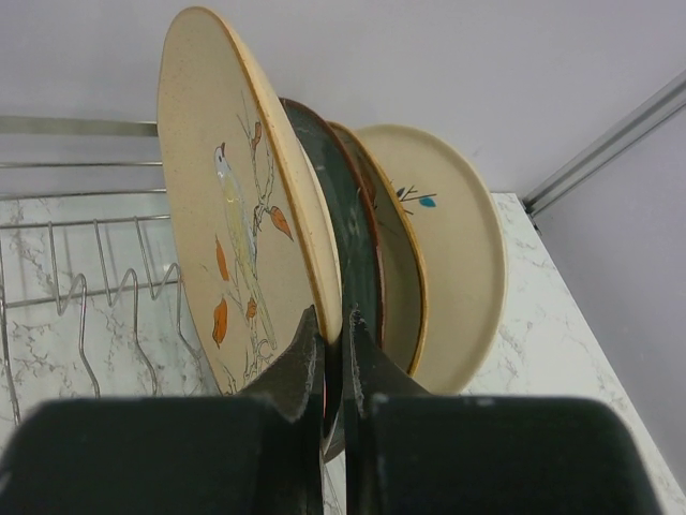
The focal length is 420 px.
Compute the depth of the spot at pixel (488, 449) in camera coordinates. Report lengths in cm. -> About 3.2 cm.
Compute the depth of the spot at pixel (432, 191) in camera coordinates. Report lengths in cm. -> About 26.8 cm.
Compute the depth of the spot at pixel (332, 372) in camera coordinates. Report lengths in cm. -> About 10.0 cm.
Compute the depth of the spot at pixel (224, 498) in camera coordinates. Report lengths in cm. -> About 3.0 cm.
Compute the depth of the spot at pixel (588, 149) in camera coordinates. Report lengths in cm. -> About 58.8 cm.
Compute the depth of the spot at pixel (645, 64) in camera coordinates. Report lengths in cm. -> About 45.0 cm.
